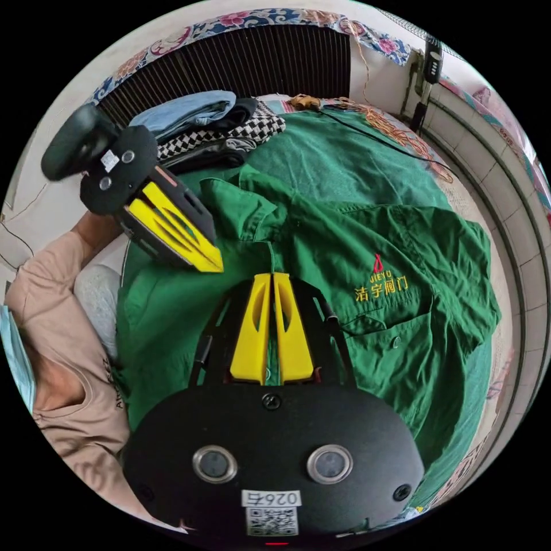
> For the log: distance between point <400, 261> and point <406, 179> (inches)? A rough figure will do. Number only.
10
> Report the point-to-point distance between point <344, 261> and point <275, 202>. Answer in inches. A rough figure will do. Number only.
6
> How much distance separates the camera from point <344, 261> (inches)? A rough figure will do. Number only.
9
> in the picture how much farther away point <218, 165> is than point <275, 202>
Answer in inches. A rough figure will do. Number only.
5
> Need to know if point <406, 179> is further from the camera than point <385, 294>. True or false?
true
> Please give distance of point <218, 165> from point <385, 294>. Answer in inches. A rough figure will do. Number only.
21
> Let me know the depth of point <400, 261>. Answer in inches. A rough figure will do. Number only.
9
> What depth would a depth sensor at the camera report for point <251, 239> (inches)? A rough figure will do. Number only.
10
